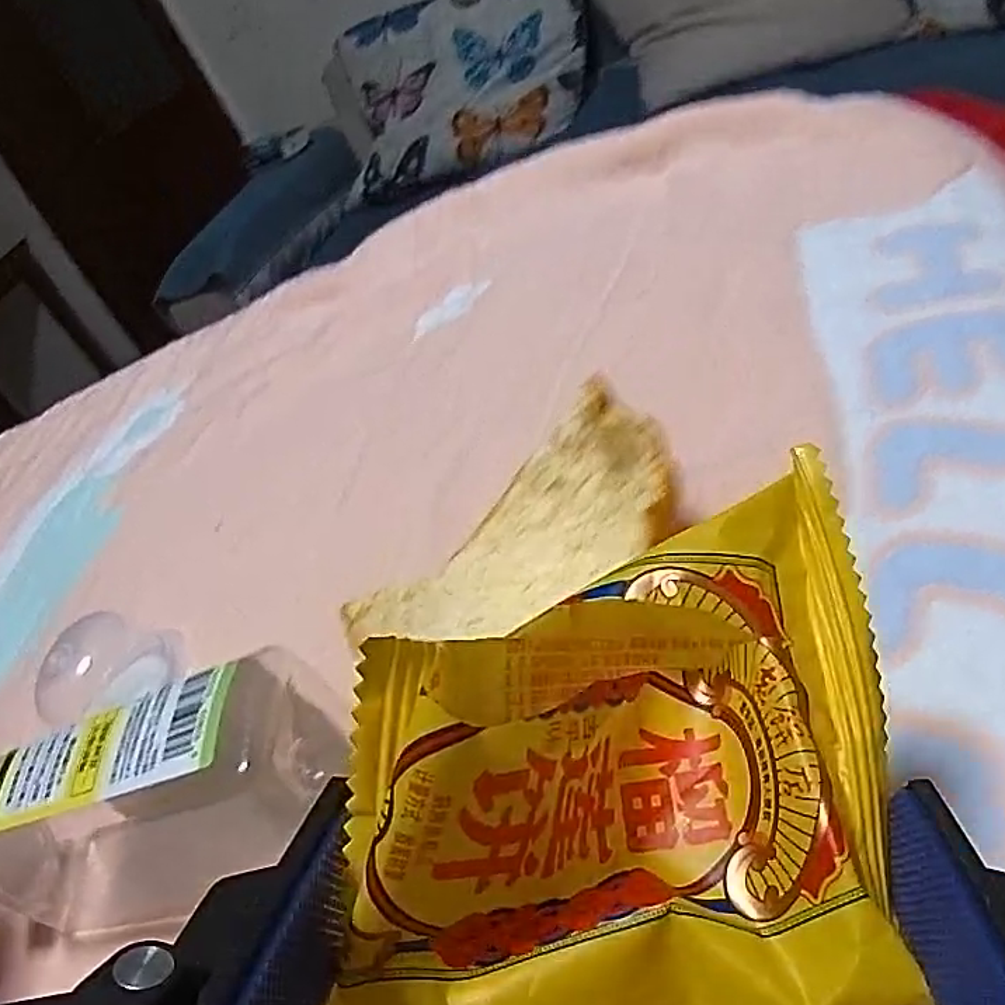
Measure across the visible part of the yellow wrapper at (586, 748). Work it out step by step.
Actual size ≈ 7.1 cm
Edges: (352, 767), (883, 726)
Apparent size = sqrt((883 - 352)^2 + (767 - 726)^2) = 533 px
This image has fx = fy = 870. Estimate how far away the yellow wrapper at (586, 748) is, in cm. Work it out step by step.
Distance = focal length * actual size / apparent size = 870 * 7.1 / 533 = 11.6 cm
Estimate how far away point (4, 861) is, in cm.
19.3
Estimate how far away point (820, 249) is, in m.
0.326
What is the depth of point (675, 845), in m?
0.111
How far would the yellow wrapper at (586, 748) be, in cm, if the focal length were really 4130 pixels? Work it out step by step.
Distance = focal length * actual size / apparent size = 4130 * 7.1 / 533 = 55.0 cm
